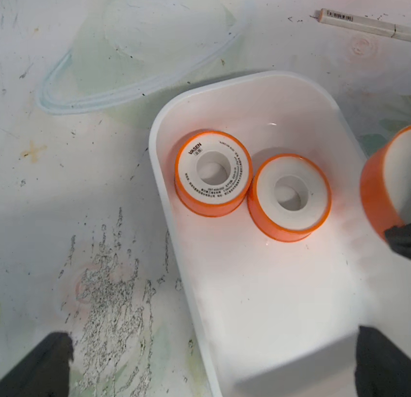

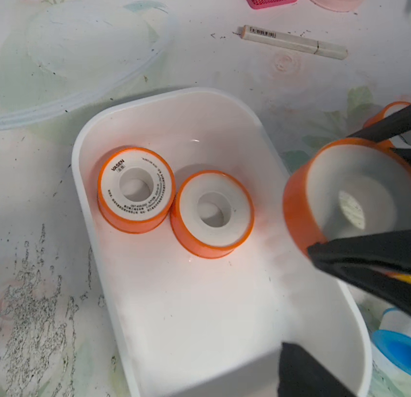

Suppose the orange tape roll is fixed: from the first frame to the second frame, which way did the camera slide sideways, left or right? Right.
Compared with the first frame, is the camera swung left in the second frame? No.
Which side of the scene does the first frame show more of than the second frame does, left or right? Left.
